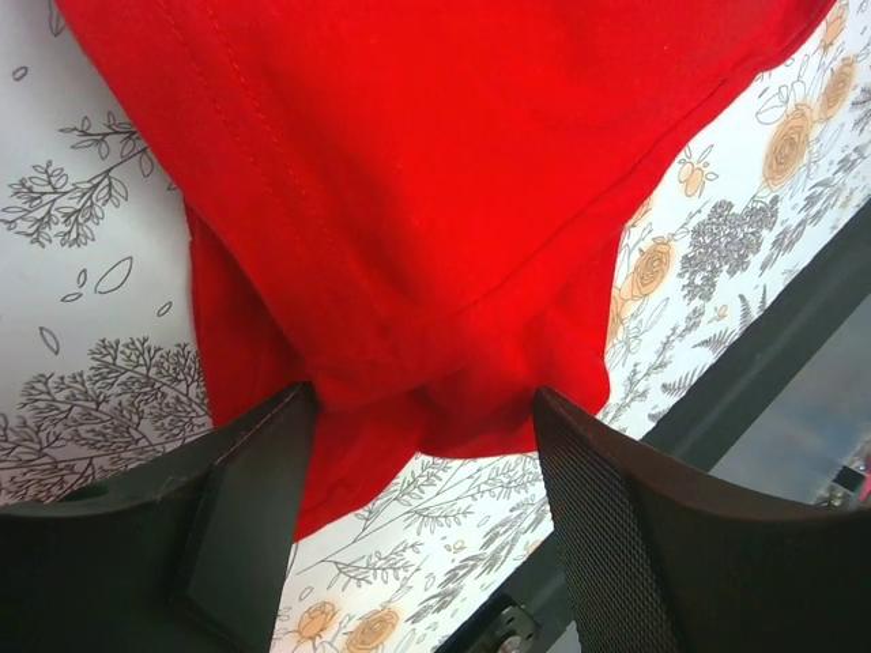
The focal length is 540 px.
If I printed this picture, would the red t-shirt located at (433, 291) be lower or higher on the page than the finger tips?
higher
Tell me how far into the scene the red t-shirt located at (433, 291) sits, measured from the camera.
13 cm
